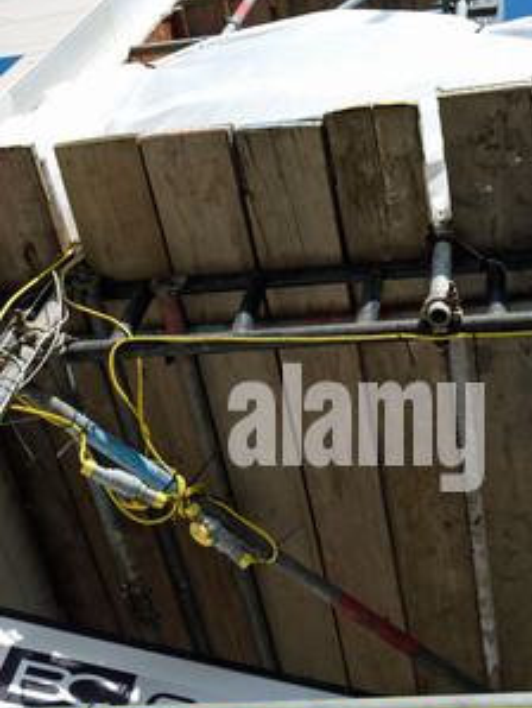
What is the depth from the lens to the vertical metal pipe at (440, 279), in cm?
307.6
